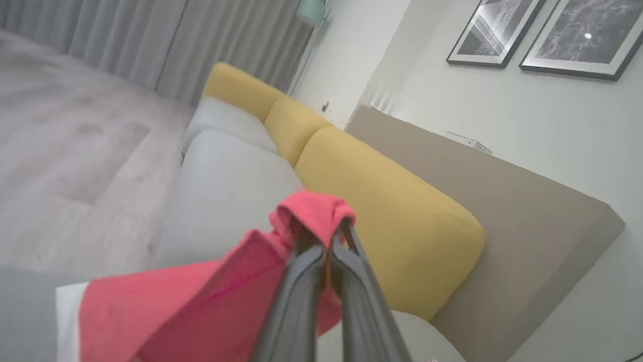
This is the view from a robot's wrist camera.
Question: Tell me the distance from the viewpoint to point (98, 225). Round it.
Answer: 98 cm

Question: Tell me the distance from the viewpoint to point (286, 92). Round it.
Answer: 373 cm

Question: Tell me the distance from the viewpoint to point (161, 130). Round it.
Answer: 217 cm

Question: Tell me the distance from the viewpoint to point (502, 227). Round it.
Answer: 90 cm

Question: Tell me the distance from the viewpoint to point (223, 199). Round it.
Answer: 85 cm

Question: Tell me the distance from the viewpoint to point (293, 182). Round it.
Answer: 134 cm

